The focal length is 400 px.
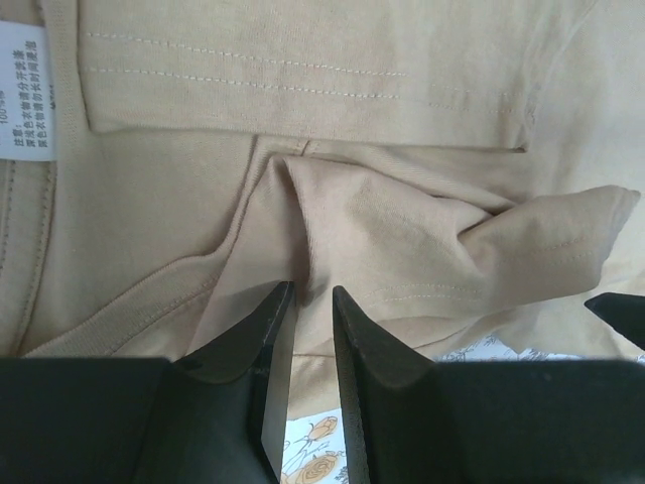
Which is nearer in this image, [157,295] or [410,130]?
[157,295]

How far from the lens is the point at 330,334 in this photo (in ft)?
0.559

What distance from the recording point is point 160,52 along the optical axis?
10.6 centimetres

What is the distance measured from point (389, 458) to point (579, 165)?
0.240 meters

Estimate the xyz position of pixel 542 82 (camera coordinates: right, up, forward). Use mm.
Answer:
(105, 75, 180)

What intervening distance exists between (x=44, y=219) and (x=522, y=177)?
0.211 m

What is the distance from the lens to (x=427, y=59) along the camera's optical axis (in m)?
0.147

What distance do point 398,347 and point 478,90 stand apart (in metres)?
0.127

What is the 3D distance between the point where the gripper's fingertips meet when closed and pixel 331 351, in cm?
4.2

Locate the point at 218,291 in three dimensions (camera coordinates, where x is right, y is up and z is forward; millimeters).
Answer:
(-34, -16, 140)

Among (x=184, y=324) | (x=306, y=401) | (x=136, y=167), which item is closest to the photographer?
(x=136, y=167)

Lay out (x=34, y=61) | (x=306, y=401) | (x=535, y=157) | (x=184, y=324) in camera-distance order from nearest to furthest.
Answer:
(x=34, y=61)
(x=184, y=324)
(x=306, y=401)
(x=535, y=157)

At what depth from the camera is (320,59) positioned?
12.8cm

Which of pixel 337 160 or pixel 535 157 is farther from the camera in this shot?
pixel 535 157

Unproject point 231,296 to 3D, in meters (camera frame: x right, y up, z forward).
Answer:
(-0.030, -0.018, 0.142)

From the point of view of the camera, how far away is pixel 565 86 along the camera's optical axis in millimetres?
189

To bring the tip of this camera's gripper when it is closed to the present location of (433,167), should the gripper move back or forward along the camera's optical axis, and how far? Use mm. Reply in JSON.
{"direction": "forward", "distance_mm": 24}

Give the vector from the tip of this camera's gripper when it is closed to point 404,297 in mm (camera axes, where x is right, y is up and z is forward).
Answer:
(42, -6, 30)

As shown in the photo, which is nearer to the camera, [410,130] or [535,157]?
[410,130]

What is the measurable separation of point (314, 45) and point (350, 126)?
31mm

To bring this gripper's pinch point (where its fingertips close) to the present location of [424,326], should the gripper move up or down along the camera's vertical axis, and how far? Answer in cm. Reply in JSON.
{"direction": "down", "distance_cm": 2.2}

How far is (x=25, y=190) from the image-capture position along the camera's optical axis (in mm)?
107

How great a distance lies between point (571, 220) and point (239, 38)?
0.500 feet

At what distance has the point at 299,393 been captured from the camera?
0.177 m

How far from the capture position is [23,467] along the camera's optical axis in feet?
0.093

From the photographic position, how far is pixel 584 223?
6.64 inches

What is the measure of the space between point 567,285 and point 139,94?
18.3cm
